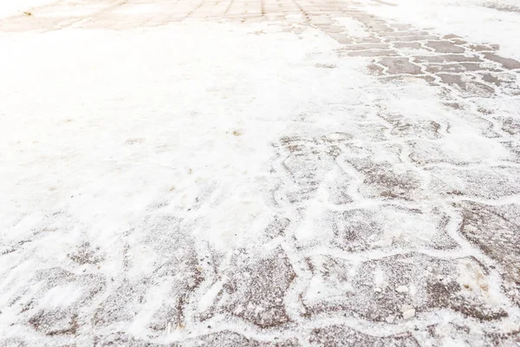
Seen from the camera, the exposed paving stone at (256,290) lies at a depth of 45 cm.
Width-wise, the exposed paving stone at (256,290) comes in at 12 cm.
